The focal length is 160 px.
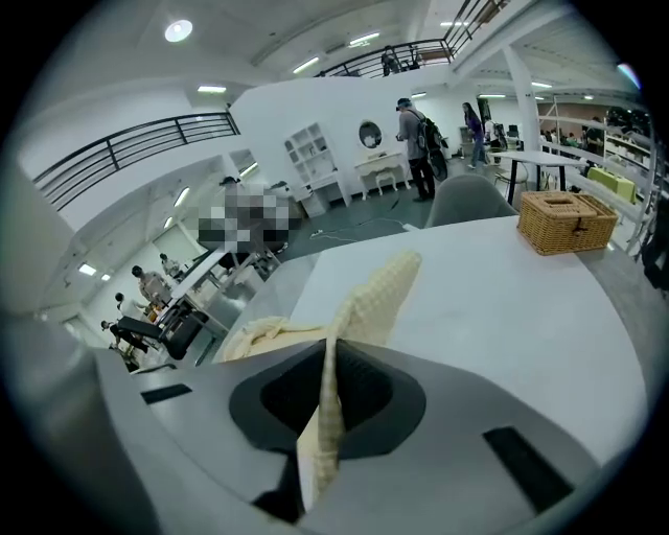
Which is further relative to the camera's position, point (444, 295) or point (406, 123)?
point (406, 123)

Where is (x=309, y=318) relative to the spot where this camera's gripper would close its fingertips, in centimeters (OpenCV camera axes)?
(-5.0, 7.1, 23.9)

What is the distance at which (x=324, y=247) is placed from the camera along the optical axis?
224.1 centimetres

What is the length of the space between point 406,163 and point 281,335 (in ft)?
12.283

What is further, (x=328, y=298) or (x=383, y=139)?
(x=383, y=139)

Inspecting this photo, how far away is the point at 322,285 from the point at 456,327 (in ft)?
1.033

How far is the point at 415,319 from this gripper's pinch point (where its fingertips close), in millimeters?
211

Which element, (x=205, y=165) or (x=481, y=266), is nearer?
(x=481, y=266)

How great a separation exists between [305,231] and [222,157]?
272.2 cm

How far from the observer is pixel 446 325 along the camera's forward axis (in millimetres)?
216

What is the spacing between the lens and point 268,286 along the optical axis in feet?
1.731

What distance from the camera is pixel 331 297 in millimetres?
374

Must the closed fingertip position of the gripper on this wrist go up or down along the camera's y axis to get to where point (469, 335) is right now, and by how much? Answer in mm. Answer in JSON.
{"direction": "down", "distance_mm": 58}

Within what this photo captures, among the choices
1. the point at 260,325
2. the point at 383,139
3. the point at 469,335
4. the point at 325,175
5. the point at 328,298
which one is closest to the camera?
the point at 469,335

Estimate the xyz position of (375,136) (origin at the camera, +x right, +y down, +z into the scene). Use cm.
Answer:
(83.7, -260.8, 265.8)

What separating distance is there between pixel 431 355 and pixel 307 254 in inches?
85.43

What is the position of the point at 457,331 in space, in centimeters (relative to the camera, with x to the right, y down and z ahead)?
(19.3, 10.8, 20.1)

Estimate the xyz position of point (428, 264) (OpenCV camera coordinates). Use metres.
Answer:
(0.212, 0.003, 0.329)

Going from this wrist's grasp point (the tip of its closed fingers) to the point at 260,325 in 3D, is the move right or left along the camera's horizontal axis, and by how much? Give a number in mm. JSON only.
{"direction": "left", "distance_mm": 153}

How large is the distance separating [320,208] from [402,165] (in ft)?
6.474

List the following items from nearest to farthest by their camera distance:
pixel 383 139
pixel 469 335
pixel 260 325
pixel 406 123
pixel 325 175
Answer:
pixel 469 335 → pixel 260 325 → pixel 406 123 → pixel 383 139 → pixel 325 175

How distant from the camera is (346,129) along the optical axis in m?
2.675

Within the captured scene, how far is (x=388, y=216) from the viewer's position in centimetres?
223.2

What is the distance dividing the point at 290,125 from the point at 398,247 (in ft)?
13.179

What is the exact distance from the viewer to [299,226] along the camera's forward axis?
11.545ft

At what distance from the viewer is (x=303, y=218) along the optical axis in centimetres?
377.7

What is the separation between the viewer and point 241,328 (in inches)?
12.78
